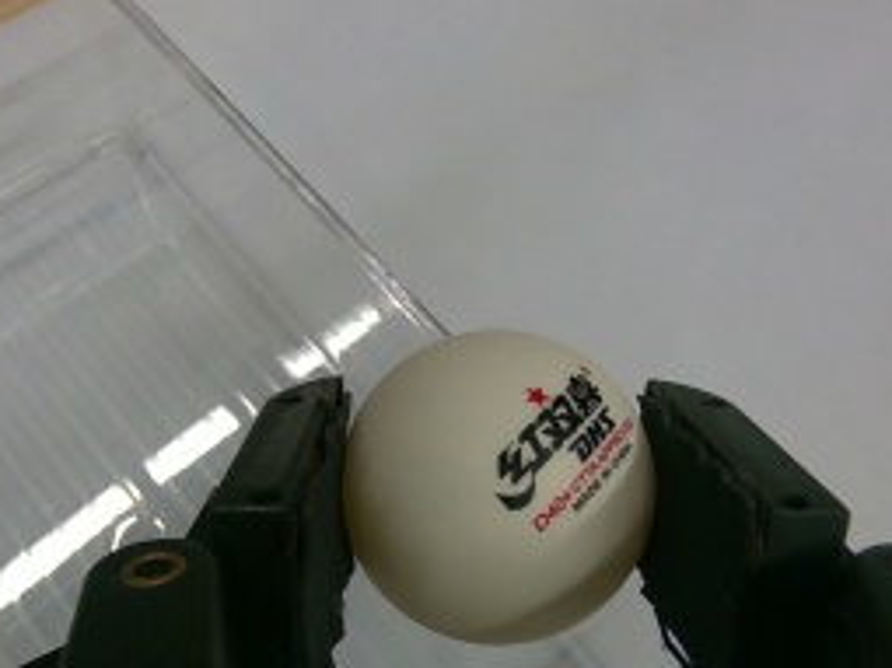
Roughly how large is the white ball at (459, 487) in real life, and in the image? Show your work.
Physical size ~ 3.6 cm
Opposite edges: (344, 487), (652, 487)
Size in the image = 652 - 344 = 308 px
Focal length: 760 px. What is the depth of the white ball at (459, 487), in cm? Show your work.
Depth = focal length * physical size / size in the image = 760 * 3.6 / 308 = 8.9 cm
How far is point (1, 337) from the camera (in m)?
0.231
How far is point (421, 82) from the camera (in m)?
0.274
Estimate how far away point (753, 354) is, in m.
0.251
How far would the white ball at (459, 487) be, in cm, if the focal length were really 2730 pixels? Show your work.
Depth = focal length * physical size / size in the image = 2730 * 3.6 / 308 = 31.9 cm
